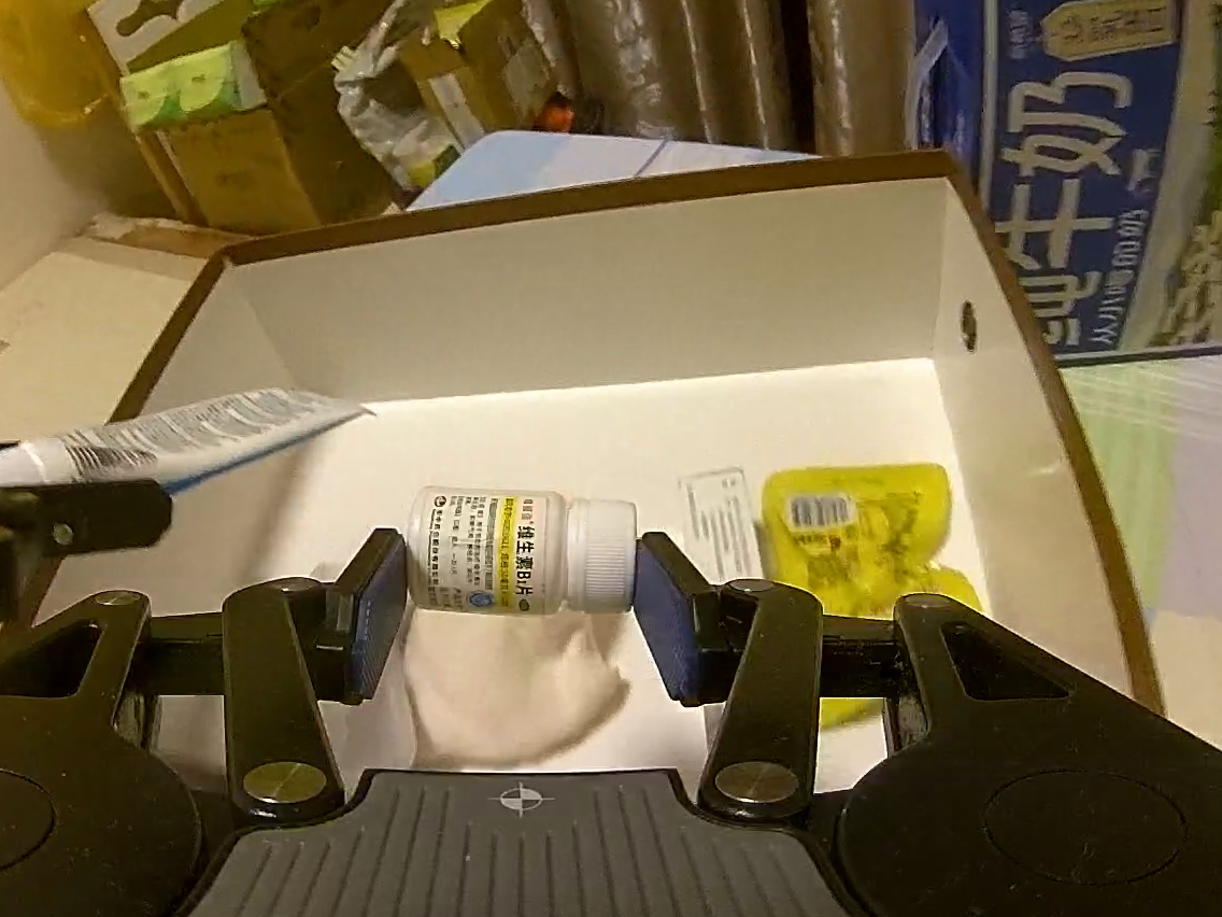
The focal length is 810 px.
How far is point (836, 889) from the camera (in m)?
0.045
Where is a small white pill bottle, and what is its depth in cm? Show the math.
Position in the image: (482, 552)
Edge pixels: (518, 613), (523, 491)
Apparent size = √((523 − 518)² + (613 − 491)²) = 122 px
Actual size ≈ 2.2 cm
Depth = focal length × actual size ÷ apparent size = 810 × 2.2 ÷ 122 = 14.6 cm
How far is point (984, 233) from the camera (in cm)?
25.3
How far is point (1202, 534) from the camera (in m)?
0.246
